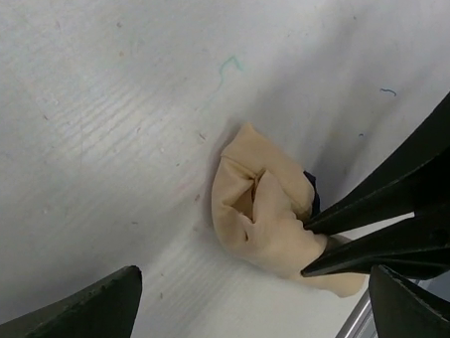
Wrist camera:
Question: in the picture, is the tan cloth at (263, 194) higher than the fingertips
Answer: Yes.

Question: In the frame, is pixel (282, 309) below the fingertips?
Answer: Yes.

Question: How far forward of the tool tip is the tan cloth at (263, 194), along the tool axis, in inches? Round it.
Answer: Roughly 2 inches.

